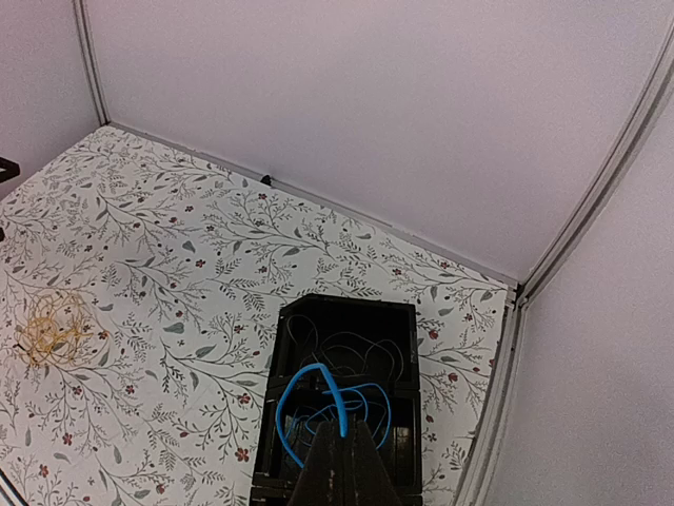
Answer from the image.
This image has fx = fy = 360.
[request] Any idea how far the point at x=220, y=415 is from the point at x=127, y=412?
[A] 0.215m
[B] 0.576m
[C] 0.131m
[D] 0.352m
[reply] [C] 0.131m
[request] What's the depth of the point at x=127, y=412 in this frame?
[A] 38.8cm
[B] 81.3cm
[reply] [A] 38.8cm
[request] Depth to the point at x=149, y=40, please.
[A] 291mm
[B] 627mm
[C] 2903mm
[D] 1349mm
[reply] [B] 627mm
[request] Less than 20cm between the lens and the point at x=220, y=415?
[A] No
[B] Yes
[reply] [A] No
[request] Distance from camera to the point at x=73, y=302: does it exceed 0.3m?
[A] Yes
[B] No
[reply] [A] Yes
